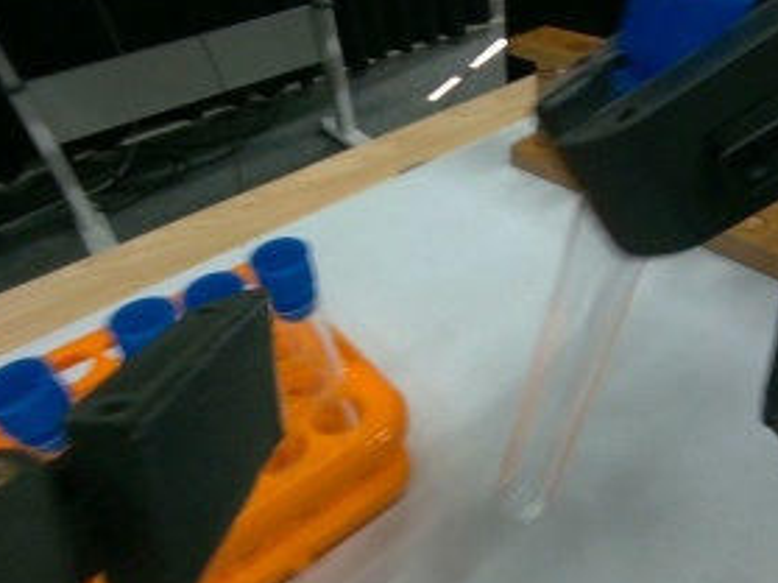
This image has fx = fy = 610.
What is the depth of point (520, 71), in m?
1.469
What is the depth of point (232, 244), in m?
0.411
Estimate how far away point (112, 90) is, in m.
1.443
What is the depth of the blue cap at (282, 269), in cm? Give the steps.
Real span ~ 2.1 cm
Edge pixels: (277, 241), (292, 318)
Span in the image = sqrt((292 - 277)**2 + (318 - 241)**2) = 78 px
Depth = focal length * real span / span in the image = 610 * 2.1 / 78 = 16.4 cm
